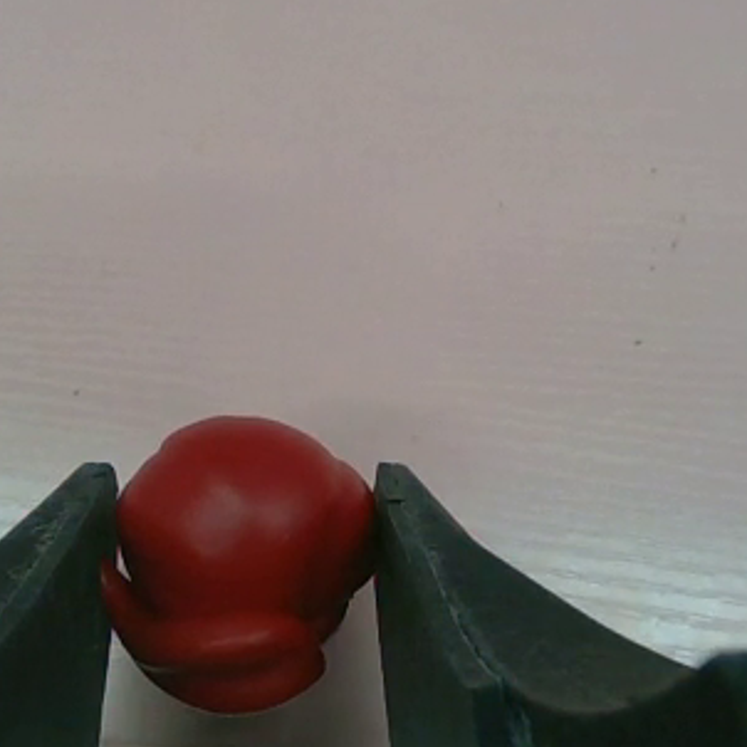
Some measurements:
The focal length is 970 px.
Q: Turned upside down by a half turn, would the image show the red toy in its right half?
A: yes
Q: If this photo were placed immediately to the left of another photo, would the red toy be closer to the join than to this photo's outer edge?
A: no
